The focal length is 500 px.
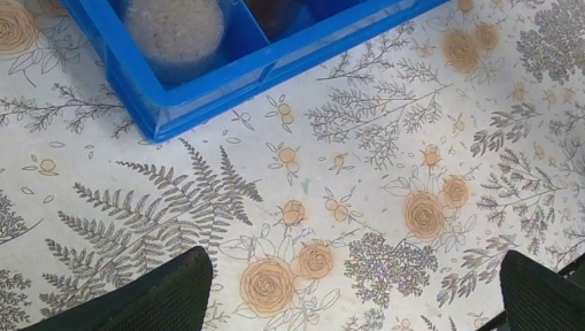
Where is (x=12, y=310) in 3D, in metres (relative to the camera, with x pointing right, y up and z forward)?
(-0.159, -0.084, 0.304)

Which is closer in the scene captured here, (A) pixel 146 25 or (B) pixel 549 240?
(A) pixel 146 25

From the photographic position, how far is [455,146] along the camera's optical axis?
1.434 ft

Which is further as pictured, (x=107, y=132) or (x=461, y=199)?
(x=461, y=199)

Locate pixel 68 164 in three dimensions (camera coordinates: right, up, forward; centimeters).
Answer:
(-13.9, 0.0, 33.3)

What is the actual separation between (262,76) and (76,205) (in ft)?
0.47

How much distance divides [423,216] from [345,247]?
0.08m

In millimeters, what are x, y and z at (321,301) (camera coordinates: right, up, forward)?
(22, -101, 361)

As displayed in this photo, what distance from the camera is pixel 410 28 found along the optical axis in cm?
45.3

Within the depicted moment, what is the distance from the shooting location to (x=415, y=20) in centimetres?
45.7

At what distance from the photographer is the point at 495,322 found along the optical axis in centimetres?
40.8

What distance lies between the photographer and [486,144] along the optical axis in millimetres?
450

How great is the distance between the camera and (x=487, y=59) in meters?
0.48

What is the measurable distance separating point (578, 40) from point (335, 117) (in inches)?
13.27

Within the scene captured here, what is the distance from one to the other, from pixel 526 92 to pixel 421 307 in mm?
256

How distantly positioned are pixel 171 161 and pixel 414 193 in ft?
0.64

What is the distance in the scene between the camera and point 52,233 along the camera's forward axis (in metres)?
0.32

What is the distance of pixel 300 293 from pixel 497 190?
0.21 meters

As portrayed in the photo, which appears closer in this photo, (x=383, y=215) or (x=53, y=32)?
(x=53, y=32)

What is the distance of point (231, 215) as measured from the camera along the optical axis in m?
0.36

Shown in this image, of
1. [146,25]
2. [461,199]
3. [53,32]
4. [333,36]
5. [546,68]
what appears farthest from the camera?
[546,68]

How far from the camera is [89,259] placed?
0.32m

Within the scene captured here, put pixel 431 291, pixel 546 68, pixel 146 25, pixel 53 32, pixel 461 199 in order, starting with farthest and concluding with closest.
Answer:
1. pixel 546 68
2. pixel 461 199
3. pixel 431 291
4. pixel 53 32
5. pixel 146 25
